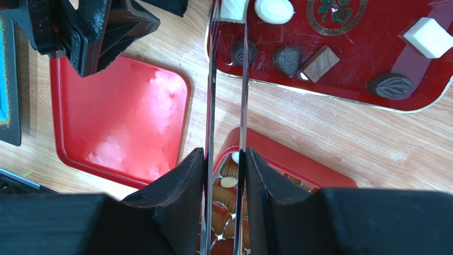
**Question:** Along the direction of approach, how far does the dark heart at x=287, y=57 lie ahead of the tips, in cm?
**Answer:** 11.9 centimetres along the approach axis.

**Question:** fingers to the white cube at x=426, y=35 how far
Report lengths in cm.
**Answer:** Distance is 21.8 centimetres.

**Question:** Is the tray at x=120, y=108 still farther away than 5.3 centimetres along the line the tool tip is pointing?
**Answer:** yes

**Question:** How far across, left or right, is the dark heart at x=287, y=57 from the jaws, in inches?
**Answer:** About 2.5 inches to the right.

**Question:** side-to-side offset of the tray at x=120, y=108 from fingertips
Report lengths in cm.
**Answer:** Should be 13.9 centimetres to the left.

